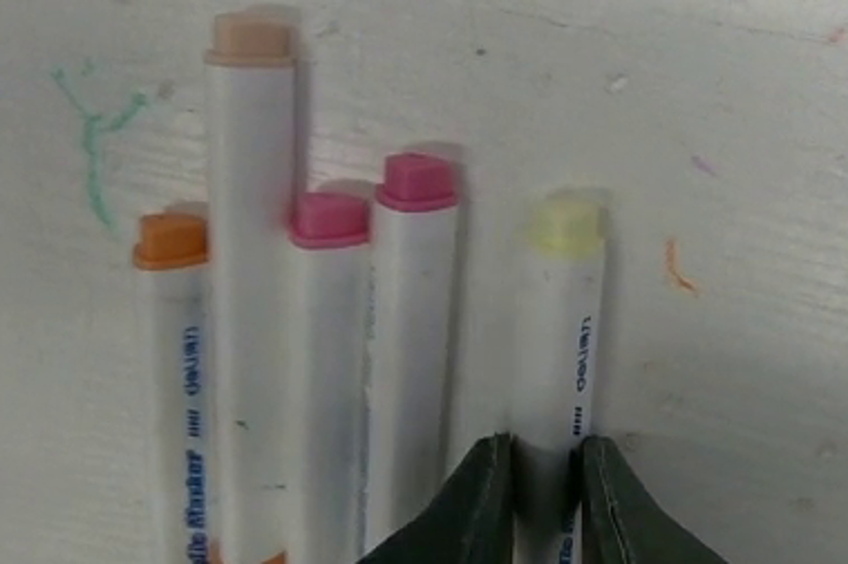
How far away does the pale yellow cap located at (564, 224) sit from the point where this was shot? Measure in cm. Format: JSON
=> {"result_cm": 13}
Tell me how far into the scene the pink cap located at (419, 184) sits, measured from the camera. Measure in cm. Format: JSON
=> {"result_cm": 13}
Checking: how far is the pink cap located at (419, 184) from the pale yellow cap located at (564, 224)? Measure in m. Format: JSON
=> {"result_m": 0.02}
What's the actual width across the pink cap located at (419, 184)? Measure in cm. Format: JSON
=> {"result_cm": 1}
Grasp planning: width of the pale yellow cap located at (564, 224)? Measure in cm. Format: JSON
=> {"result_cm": 1}
